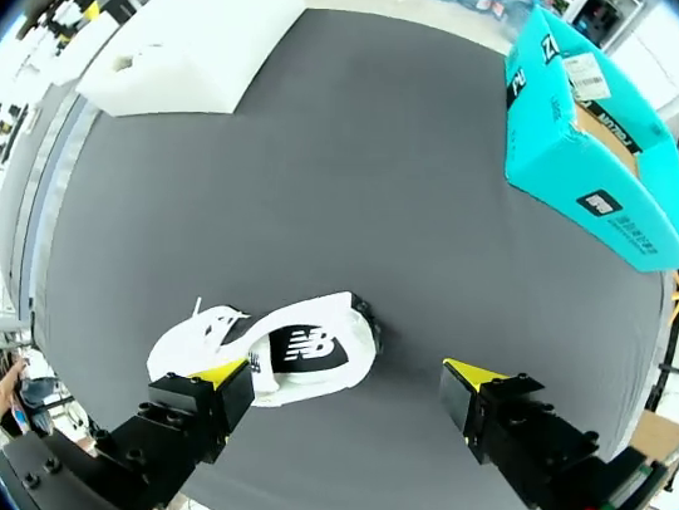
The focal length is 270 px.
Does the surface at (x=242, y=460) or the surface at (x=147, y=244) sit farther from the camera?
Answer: the surface at (x=147, y=244)
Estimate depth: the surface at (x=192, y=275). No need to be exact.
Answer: approximately 12 inches
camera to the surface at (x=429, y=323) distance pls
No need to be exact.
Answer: approximately 11 inches
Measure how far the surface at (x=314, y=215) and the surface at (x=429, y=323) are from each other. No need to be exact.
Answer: approximately 7 inches
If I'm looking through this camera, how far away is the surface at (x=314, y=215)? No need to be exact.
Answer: approximately 12 inches
